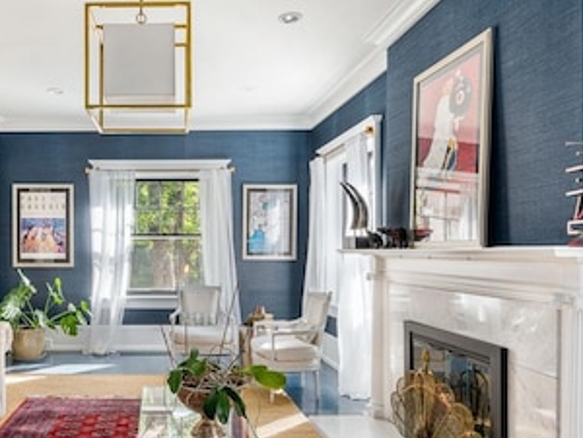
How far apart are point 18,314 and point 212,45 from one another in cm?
373

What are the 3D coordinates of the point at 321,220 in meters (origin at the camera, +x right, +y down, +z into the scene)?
(0.27, 0.03, 6.36)

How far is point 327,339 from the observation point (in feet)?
21.1

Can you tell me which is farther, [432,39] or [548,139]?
[432,39]

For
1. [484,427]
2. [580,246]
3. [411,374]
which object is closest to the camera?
[580,246]

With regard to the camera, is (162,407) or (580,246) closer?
(580,246)

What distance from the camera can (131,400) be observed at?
14.9 feet

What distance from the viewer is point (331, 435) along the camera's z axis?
3.84m

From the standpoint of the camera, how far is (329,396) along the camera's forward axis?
5.05m

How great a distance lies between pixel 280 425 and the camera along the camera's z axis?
4155 millimetres

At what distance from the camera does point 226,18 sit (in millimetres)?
4056

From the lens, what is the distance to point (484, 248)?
311 cm

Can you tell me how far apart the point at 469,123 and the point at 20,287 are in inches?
205

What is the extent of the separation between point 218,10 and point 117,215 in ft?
11.4

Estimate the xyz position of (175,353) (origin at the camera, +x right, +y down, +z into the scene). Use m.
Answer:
(-1.18, 1.36, 5.65)

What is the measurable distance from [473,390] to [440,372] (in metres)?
0.33

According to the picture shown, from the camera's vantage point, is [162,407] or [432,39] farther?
[432,39]

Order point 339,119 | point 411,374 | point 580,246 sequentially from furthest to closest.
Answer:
1. point 339,119
2. point 411,374
3. point 580,246

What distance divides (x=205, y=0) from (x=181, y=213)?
364 centimetres

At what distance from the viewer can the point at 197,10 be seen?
12.7ft

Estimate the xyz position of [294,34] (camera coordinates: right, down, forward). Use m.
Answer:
(-0.02, -1.36, 4.49)

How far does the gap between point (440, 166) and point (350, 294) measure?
1756mm

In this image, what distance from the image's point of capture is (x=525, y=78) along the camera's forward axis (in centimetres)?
301
